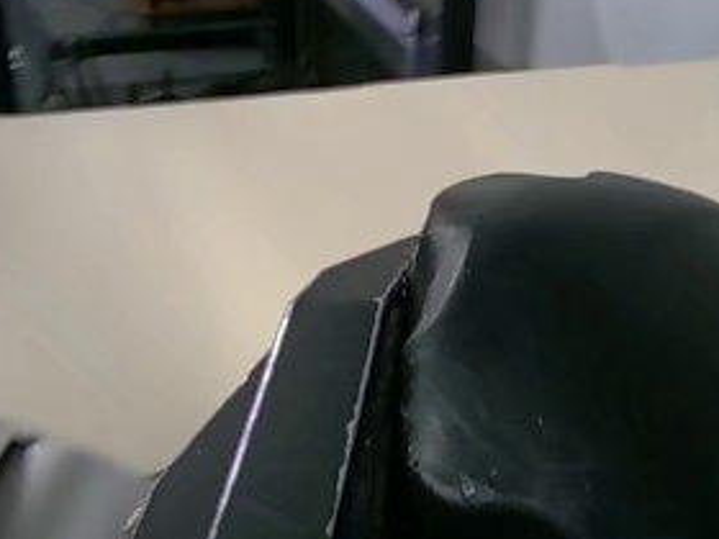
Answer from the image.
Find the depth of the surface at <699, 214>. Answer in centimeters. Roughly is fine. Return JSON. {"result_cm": 8}
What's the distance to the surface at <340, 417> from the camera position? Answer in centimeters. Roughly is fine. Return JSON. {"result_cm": 7}
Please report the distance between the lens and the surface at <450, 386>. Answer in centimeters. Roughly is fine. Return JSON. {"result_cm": 7}
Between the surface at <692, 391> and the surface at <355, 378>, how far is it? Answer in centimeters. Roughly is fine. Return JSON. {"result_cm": 2}
